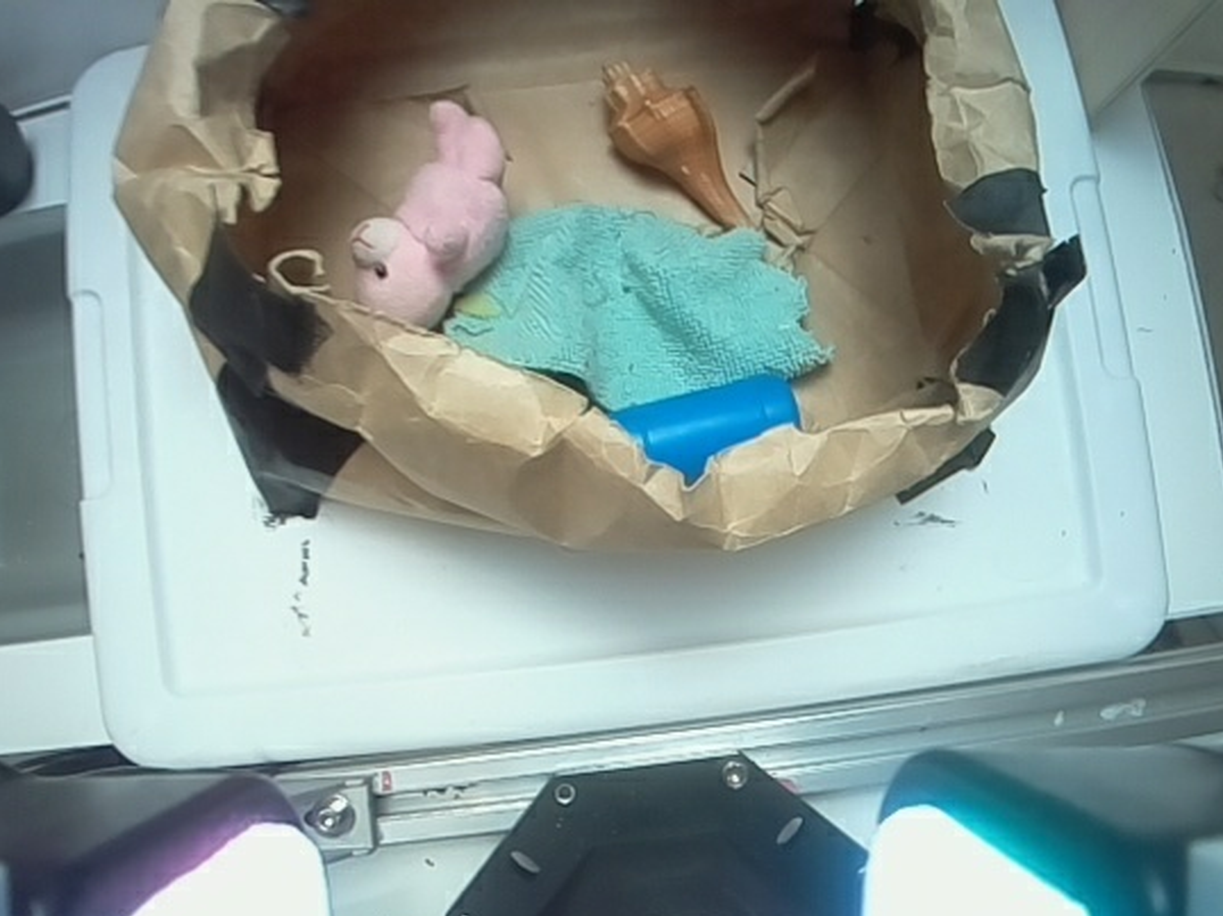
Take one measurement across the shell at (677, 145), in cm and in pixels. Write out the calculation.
Actual span ≈ 3.7 cm
Edges: (627, 163), (718, 132)
Span in pixels = √((718 - 627)² + (163 - 132)²) = 96 px
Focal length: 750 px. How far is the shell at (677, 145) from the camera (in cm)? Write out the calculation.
Distance = focal length · actual span / span in pixels = 750 · 3.7 / 96 = 28.9 cm
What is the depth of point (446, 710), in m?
0.289
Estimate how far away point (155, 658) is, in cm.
29.1
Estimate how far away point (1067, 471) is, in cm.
29.4
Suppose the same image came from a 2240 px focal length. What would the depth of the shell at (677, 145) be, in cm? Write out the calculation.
Distance = focal length · actual span / span in pixels = 2240 · 3.7 / 96 = 86.3 cm
